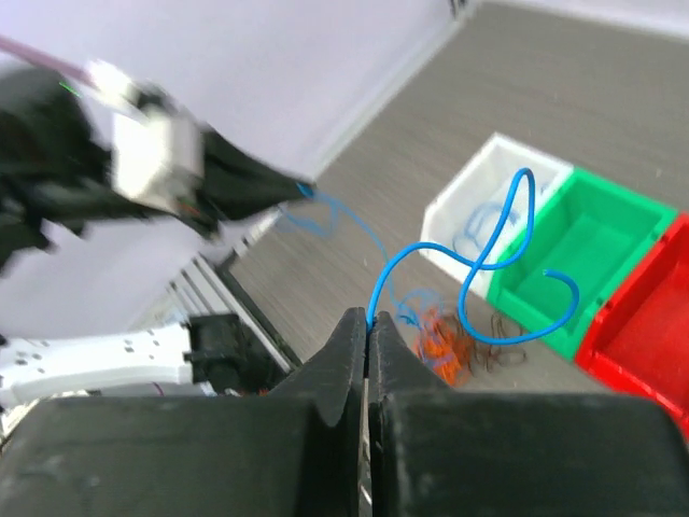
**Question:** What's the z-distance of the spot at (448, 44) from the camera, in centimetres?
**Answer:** Approximately 85.7 cm.

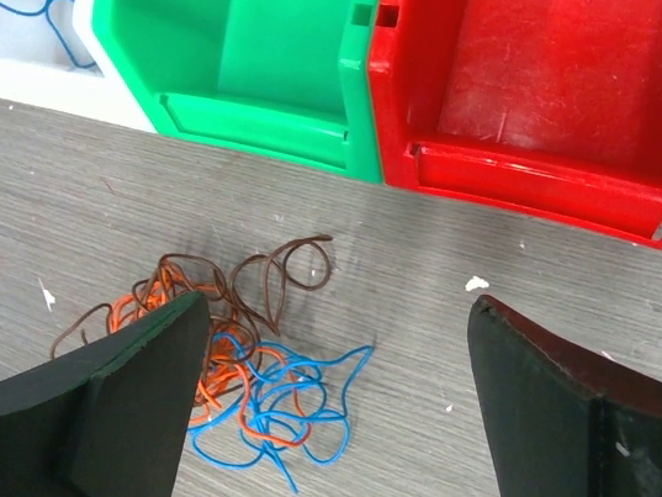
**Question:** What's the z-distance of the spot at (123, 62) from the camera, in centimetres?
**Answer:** Approximately 22.8 cm.

